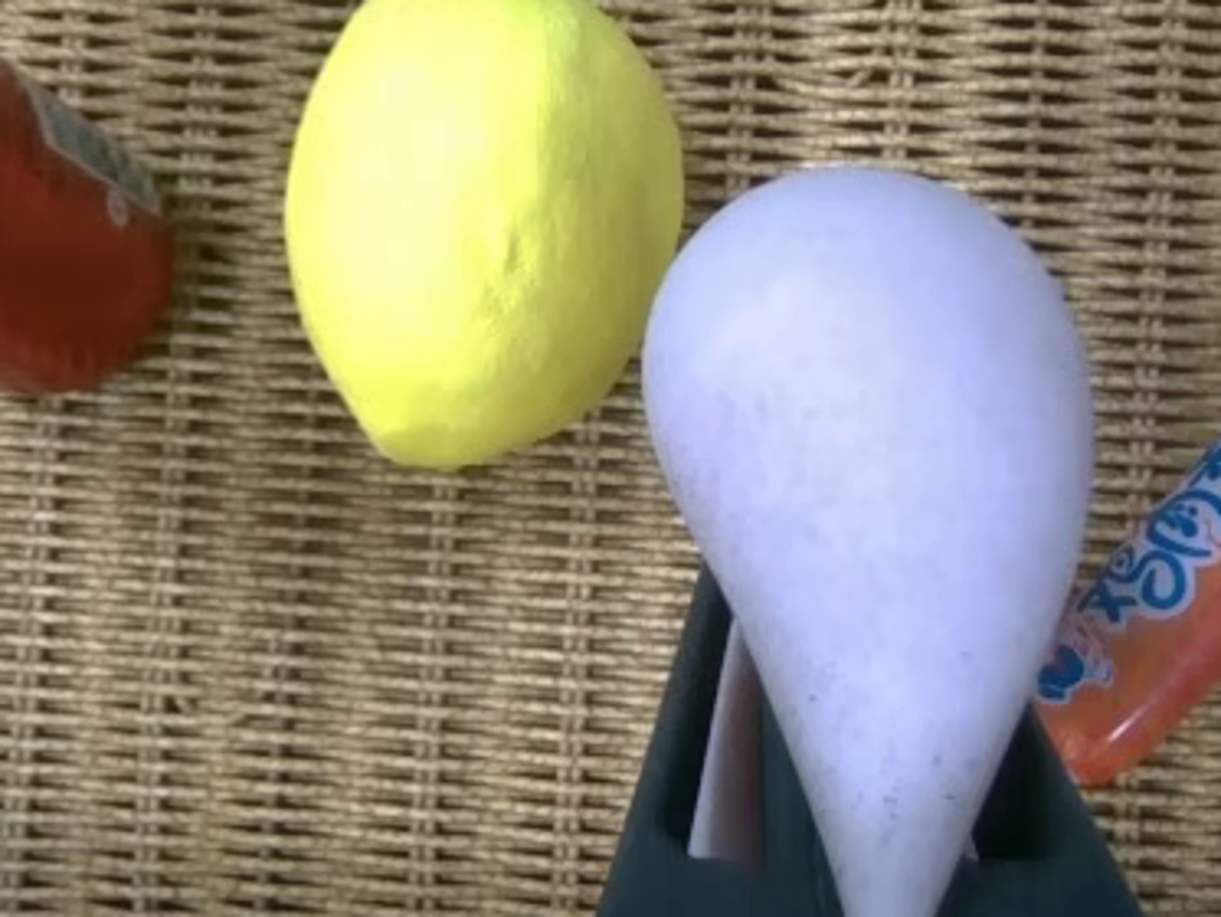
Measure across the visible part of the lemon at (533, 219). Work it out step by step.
True size ~ 6.6 cm
Endpoints: (283, 219), (682, 219)
Size in pixels = 682 - 283 = 399 px
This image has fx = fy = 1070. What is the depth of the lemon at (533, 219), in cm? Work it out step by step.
Distance = focal length * true size / size in pixels = 1070 * 6.6 / 399 = 17.7 cm
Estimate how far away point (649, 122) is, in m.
0.18
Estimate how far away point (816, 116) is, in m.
0.22
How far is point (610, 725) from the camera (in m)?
0.21
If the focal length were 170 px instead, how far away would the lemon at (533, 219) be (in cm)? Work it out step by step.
Distance = focal length * true size / size in pixels = 170 * 6.6 / 399 = 2.8 cm
